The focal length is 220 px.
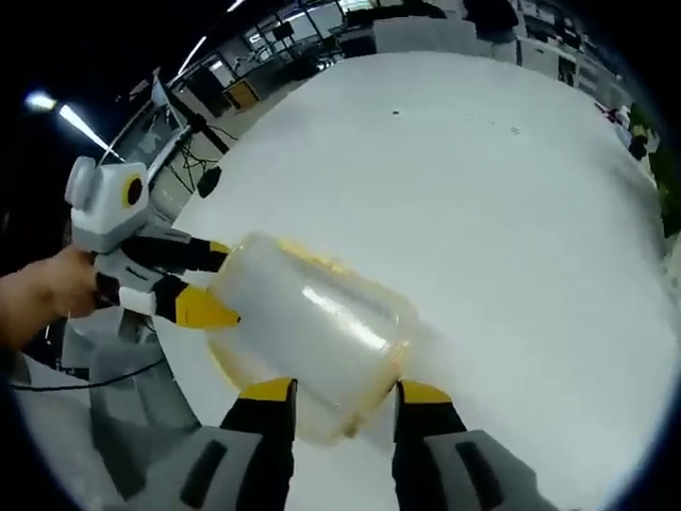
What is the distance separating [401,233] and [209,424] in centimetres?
35.1

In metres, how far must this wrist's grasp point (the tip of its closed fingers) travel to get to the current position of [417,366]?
0.07

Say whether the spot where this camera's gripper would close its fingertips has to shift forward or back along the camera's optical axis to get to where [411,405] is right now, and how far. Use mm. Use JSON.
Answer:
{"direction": "back", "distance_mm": 50}

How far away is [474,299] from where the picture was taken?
17.2 cm

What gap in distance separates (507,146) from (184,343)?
0.58m

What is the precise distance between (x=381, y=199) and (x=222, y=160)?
54.6 cm

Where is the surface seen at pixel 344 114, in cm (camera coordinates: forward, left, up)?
(37.5, -0.6, 31.7)

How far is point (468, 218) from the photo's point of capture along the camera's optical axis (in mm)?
201

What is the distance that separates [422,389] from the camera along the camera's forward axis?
0.09 m

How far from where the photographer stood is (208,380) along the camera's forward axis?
0.803 feet

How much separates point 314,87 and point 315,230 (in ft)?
1.97

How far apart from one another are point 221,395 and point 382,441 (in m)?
0.20

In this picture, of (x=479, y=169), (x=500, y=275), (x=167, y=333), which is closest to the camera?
(x=500, y=275)

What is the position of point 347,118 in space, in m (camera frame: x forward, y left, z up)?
(0.363, -0.012, 0.295)

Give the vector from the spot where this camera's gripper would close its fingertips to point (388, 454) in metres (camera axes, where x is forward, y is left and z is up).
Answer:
(0.016, -0.030, -0.103)

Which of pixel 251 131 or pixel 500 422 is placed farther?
pixel 251 131

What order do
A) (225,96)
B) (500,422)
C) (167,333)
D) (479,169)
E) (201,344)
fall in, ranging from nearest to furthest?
(500,422) < (479,169) < (201,344) < (167,333) < (225,96)

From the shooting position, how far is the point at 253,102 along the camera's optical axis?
334.5 centimetres

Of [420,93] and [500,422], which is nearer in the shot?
[500,422]

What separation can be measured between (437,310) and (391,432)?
0.380 ft

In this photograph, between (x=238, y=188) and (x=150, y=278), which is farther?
(x=238, y=188)

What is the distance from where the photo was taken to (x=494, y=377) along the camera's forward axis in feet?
0.46

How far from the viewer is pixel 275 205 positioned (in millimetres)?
324

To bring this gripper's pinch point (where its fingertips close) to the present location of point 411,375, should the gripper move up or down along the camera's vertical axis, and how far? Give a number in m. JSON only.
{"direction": "down", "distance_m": 0.033}

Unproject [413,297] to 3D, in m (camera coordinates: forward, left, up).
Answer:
(0.195, -0.065, -0.024)

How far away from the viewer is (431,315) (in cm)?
18.2

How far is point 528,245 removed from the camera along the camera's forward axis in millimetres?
165
